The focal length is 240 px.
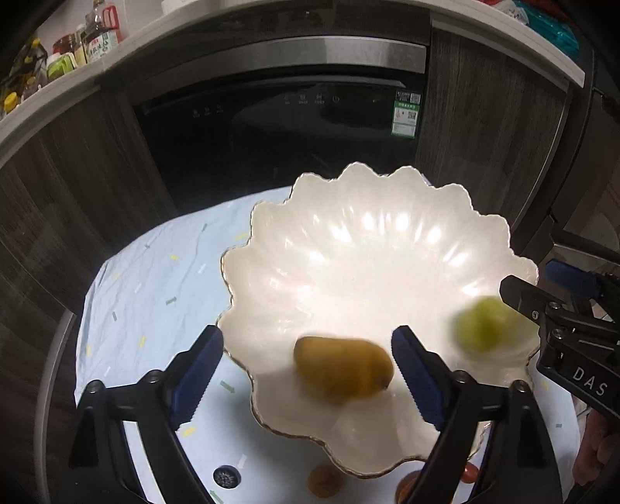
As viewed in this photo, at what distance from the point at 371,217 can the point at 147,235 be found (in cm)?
31.8

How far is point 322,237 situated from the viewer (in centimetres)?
24.7

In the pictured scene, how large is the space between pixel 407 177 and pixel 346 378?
0.711ft

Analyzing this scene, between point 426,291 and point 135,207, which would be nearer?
point 426,291

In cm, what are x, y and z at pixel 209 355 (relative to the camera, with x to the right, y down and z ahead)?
(-4.3, 4.0, 9.4)

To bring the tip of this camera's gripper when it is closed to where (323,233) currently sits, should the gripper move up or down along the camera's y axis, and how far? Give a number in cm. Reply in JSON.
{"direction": "up", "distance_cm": 6.7}

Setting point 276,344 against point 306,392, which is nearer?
point 306,392

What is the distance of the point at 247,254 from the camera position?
19.7cm

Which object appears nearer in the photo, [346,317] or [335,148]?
[346,317]

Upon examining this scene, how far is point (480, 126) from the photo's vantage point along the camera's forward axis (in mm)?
284

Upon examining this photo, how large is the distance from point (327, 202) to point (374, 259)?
78 mm

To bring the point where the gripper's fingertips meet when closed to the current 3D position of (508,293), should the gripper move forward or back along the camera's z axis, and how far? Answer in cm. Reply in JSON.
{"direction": "back", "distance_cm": 2.3}

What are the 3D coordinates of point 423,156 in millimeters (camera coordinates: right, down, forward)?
(215, -198, 370)

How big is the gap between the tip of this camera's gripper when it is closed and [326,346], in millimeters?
39

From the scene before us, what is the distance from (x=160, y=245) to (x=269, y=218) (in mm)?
184

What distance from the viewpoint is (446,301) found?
21.0 centimetres

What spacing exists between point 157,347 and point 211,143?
0.403 metres

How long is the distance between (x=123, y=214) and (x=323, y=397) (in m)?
0.579

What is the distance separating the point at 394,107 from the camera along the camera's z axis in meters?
0.311

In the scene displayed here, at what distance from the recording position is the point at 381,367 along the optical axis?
0.152 m

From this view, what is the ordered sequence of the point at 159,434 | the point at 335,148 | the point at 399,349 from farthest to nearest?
the point at 335,148
the point at 399,349
the point at 159,434

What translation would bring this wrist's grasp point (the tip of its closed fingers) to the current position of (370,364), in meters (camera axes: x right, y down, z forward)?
(0.044, 0.034, 0.020)

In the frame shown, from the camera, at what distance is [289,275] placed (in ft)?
0.731

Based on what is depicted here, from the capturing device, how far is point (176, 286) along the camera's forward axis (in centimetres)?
24.7

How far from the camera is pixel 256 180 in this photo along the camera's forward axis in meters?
0.489

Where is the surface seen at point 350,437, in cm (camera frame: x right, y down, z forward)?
(2.9, 11.4, 12.5)

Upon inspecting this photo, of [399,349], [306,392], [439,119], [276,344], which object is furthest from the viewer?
[439,119]
